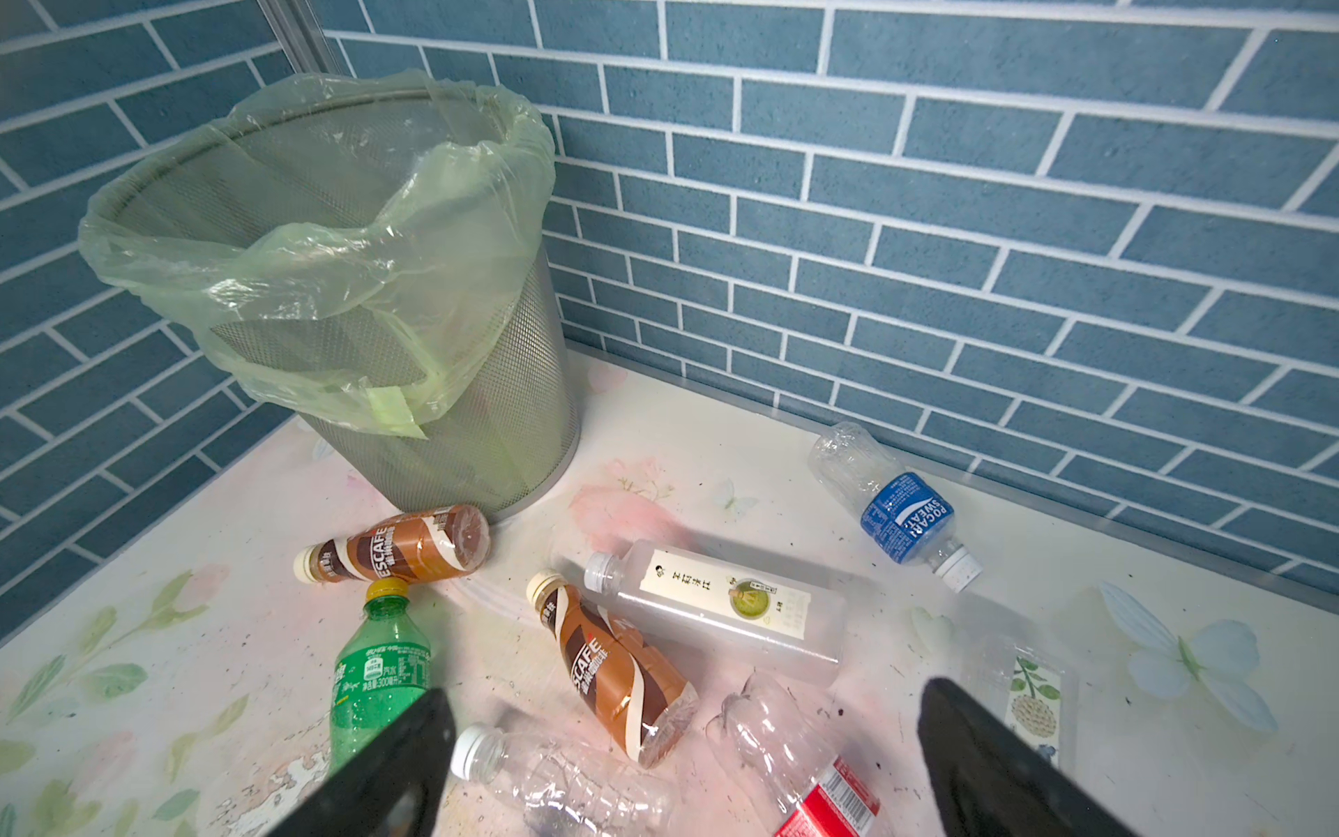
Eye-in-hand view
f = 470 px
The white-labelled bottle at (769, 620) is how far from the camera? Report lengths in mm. 345
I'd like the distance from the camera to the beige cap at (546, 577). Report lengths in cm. 40.0
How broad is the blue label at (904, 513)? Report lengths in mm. 61
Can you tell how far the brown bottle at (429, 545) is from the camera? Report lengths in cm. 39.1
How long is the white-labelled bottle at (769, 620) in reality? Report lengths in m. 0.203
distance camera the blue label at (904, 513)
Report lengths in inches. 15.4
